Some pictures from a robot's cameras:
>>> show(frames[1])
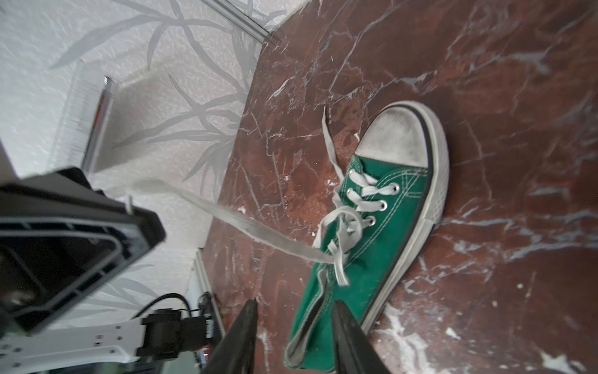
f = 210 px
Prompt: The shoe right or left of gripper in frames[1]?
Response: Right

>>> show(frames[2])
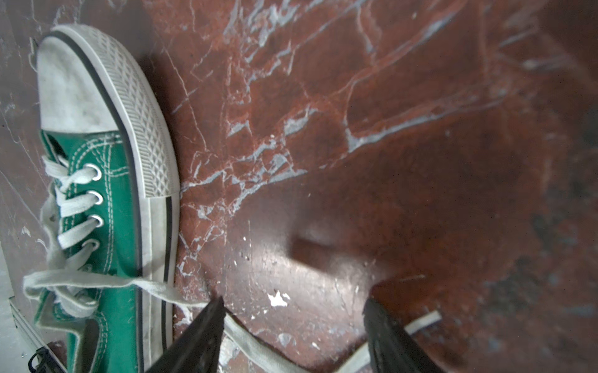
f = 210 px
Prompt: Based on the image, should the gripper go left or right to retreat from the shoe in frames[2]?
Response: Right

